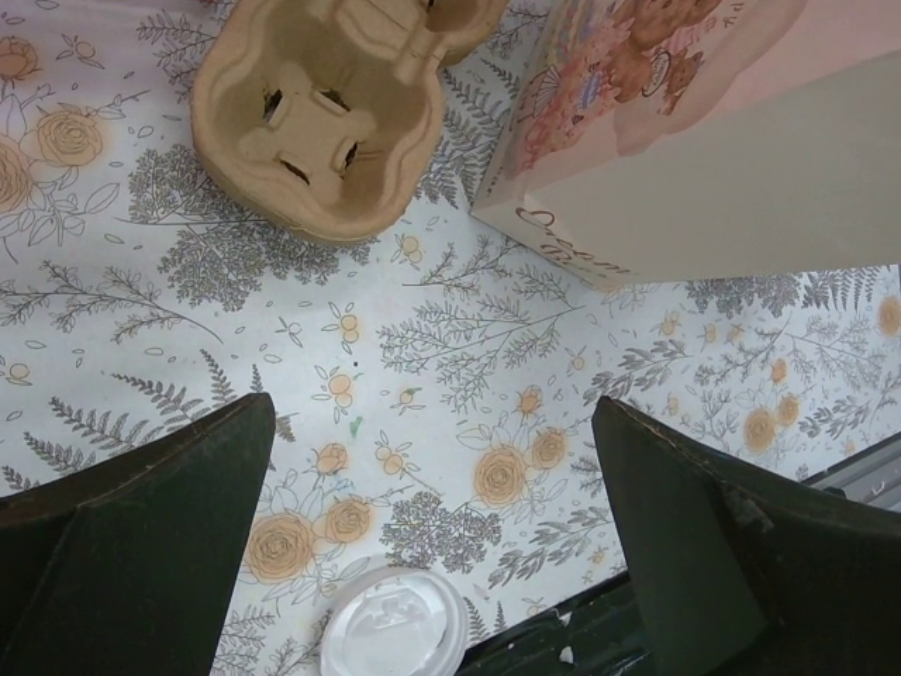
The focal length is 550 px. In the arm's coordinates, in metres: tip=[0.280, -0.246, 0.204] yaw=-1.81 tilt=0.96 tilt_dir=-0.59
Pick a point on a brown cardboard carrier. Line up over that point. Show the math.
Brown cardboard carrier: pixel (317, 99)
Spot straight below the gripper: (295, 375)
Gap right in the image ≈ 0.002 m
Gap up in the image ≈ 0.144 m
Image right, in the arm's axes = (cos(yaw), sin(yaw)) = (cos(-1.81), sin(-1.81)) = (-0.237, -0.972)
Image up, in the arm's axes = (-sin(yaw), cos(yaw)) = (0.972, -0.237)
Move = gap right * image right + gap up * image up = 0.002 * (-0.237, -0.972) + 0.144 * (0.972, -0.237) = (0.139, -0.036) m
Target = tip + move = (0.280, -0.246) + (0.139, -0.036) = (0.419, -0.282) m
Length of the move = sqrt(0.139^2 + (-0.036)^2) = 0.144 m
Lined up before the move (within 0.02 m)? 0.144 >= 0.02, so no
